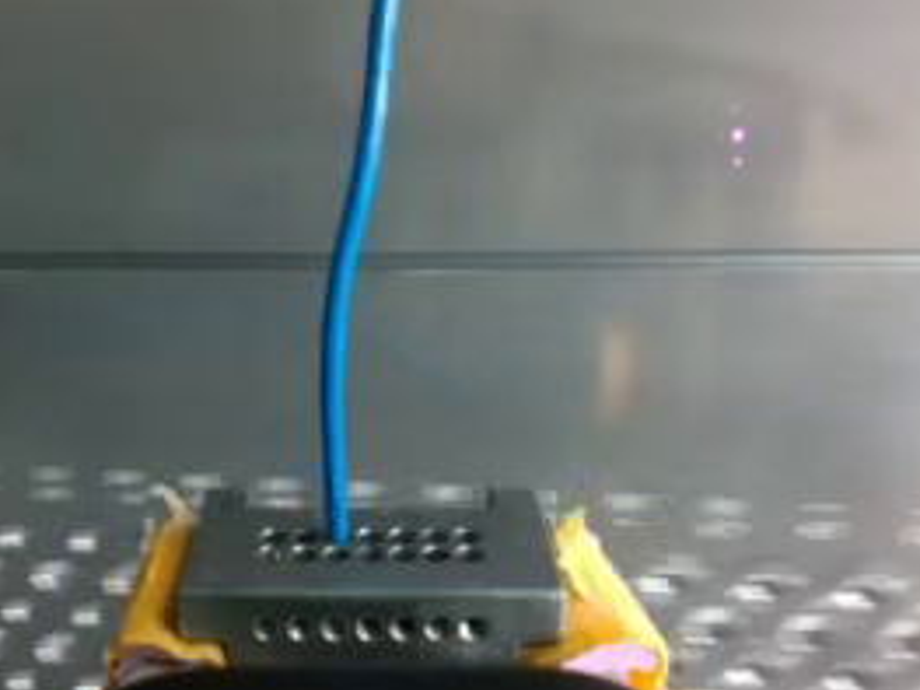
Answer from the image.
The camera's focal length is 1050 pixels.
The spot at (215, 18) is 0 millimeters above the table.
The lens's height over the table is 228 millimeters.
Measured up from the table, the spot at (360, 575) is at 129 millimeters.
